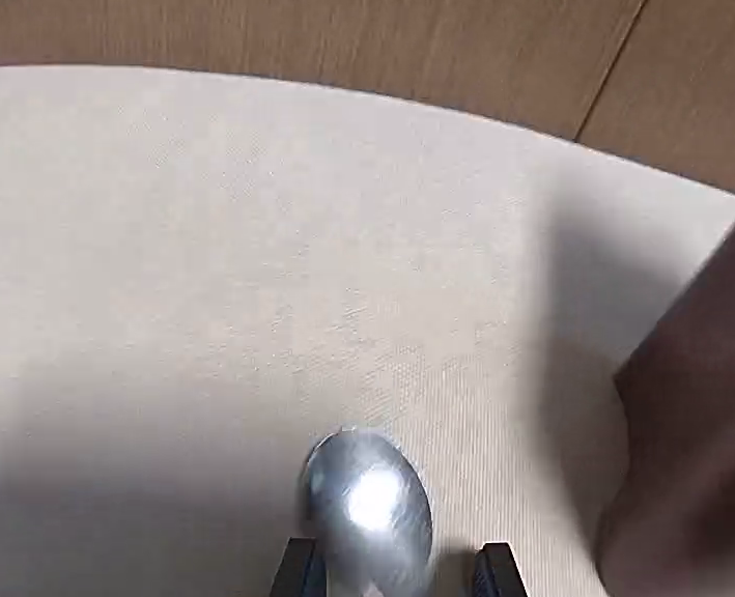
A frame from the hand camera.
The depth at the spot at pixel 733,111 is 20.9 cm.
The depth at the spot at pixel 704,211 is 22.5 cm.
The depth at the spot at pixel 429,393 is 15.3 cm.
The depth at the spot at pixel 729,274 is 12.6 cm.
The depth at the spot at pixel 476,362 is 16.2 cm.
The depth at the spot at pixel 305,489 is 13.2 cm.
From the viewpoint of this photo, the spot at pixel 85,425 is 13.2 cm away.
The segment joining the spot at pixel 704,211 and the spot at pixel 729,274 has a length of 11.6 cm.
